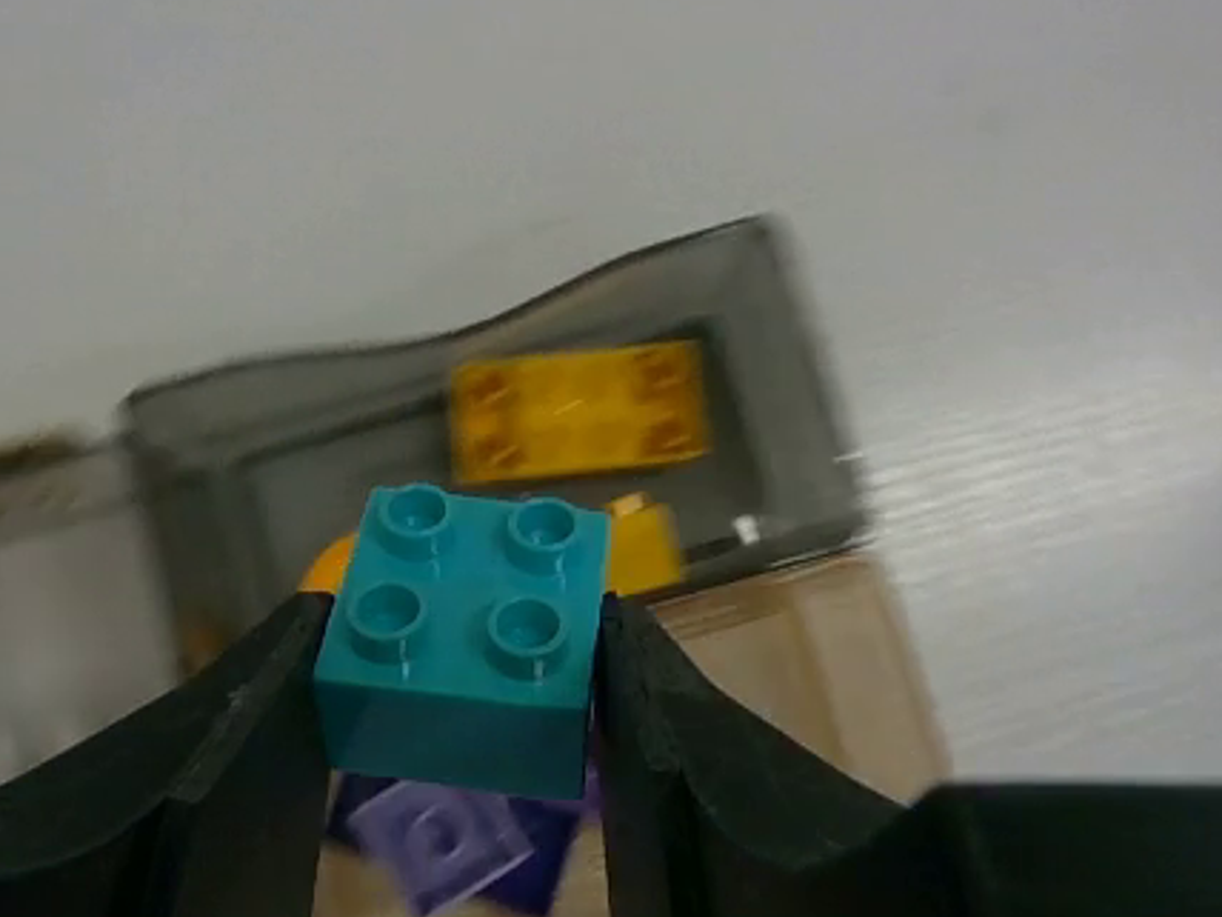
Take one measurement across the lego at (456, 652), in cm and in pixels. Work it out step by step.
True size ≈ 3.5 cm
Edge pixels: (443, 784), (472, 497)
Size in the image = √((472 - 443)² + (784 - 497)²) = 288 px
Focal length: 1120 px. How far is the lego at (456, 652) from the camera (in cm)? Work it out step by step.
Distance = focal length · true size / size in the image = 1120 · 3.5 / 288 = 13.6 cm
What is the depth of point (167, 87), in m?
0.334
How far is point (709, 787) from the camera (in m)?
0.082
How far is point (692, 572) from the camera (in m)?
0.308
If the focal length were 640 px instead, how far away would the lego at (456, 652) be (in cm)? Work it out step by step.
Distance = focal length · true size / size in the image = 640 · 3.5 / 288 = 7.8 cm
